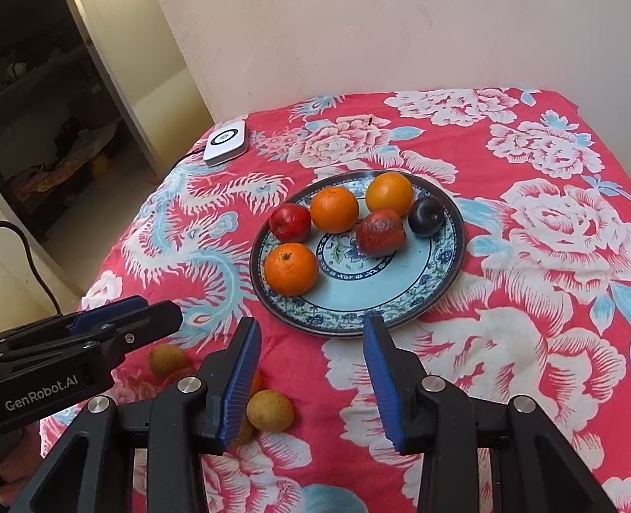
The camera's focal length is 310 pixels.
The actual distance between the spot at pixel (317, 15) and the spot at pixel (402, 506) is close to 486 millimeters.
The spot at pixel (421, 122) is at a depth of 320 millimeters.
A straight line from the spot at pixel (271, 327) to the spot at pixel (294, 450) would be 79 millimeters long.
